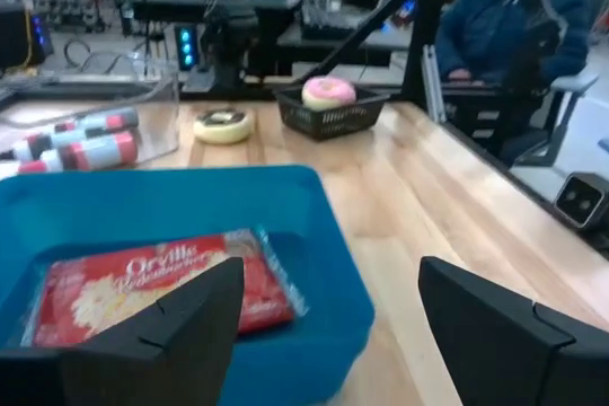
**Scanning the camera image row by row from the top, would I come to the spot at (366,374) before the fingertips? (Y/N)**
N.

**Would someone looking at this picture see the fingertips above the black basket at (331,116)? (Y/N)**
N.

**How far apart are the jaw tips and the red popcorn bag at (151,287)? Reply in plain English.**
Measured at the fingertips, my distance to the red popcorn bag at (151,287) is 195mm.

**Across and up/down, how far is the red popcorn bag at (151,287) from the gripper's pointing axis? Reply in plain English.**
To line the gripper up with the red popcorn bag at (151,287) in its own frame, it should move 117mm left and 88mm down.

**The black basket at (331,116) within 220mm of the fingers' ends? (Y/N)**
N

